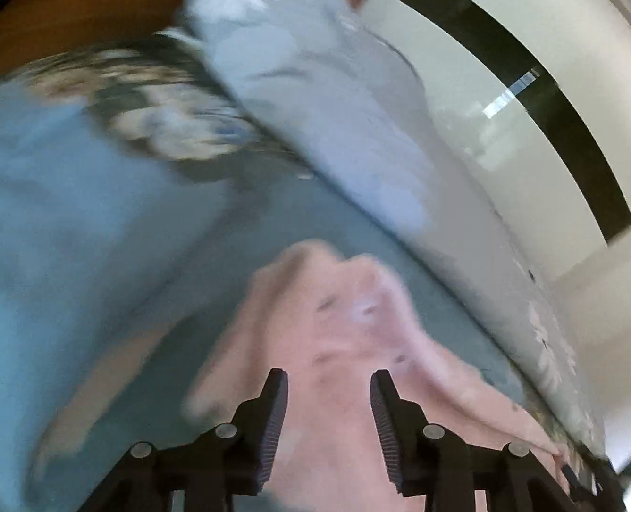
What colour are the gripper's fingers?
The gripper's fingers are black.
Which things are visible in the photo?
The photo shows a crumpled pink cloth, blue bedding with a floral area, a pale grey-blue cover with a flower print, a glossy white surface with a dark stripe, and two gripper fingers.
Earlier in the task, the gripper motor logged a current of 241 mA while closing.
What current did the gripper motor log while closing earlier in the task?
The gripper motor logged a current of 241 mA.
Depth to the pale daisy-print duvet at pixel (321,100), please.
436 millimetres
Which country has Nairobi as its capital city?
Nairobi is the capital city of Kenya.
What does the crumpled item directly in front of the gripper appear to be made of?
It appears to be made of soft fabric.
Which of the surface at (77,289) and the surface at (126,135) is the camera farther from?
the surface at (126,135)
